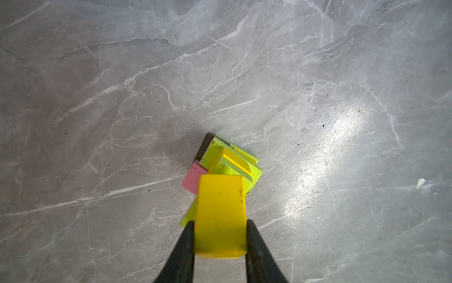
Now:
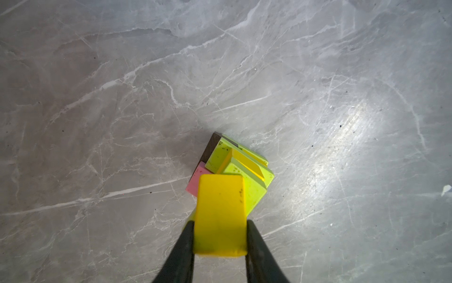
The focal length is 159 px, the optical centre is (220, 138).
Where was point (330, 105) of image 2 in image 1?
[313, 107]
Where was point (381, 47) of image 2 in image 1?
[356, 54]
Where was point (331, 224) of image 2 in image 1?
[318, 217]
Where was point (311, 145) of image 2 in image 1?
[298, 143]
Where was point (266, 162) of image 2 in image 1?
[256, 159]
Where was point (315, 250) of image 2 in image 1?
[304, 242]
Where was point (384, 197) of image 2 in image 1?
[365, 191]
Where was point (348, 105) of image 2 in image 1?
[329, 106]
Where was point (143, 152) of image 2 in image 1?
[142, 152]
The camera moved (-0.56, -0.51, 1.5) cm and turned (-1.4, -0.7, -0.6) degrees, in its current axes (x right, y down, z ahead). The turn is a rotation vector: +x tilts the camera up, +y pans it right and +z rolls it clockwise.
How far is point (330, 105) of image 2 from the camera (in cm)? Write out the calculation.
In image 1: (313, 107)
Lens distortion: small
Without the rotation = (313, 107) rotated by (1.4, 0.7, 0.6) degrees = (316, 104)
Disparity in x = 316 − 330 = -14 px
Pixels from centre = 316 − 220 = 96 px
Depth = (focal length × move right − pixels from centre × move ahead) / disparity = (159 × (-0.56) − 96 × 1.5) / (-14) = (-89.04 − 144) / (-14) = -233.04 / (-14) = 16.6 cm
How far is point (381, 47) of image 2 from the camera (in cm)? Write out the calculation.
In image 1: (356, 54)
Lens distortion: small, but non-square pixels can throw off triangulation
Depth by eye ≈ 16.3 cm
